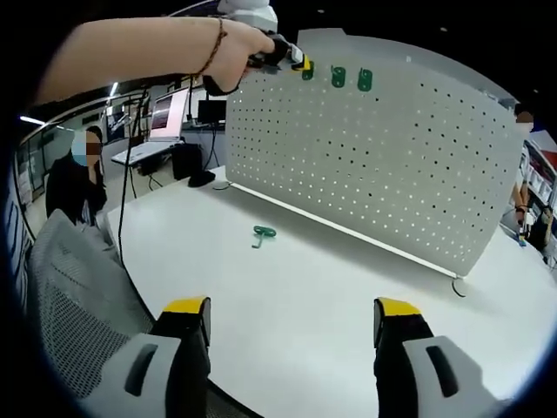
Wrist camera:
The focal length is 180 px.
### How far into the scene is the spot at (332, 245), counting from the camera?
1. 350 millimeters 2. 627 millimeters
1

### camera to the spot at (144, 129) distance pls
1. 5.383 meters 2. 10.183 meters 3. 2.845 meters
3

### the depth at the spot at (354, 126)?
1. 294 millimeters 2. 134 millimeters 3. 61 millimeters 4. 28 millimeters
1

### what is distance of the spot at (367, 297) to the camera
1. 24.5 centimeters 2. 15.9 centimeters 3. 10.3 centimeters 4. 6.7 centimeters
1

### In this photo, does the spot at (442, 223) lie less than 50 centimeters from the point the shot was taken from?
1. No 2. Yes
2

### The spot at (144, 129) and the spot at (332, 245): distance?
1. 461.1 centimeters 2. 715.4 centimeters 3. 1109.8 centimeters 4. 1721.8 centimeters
1

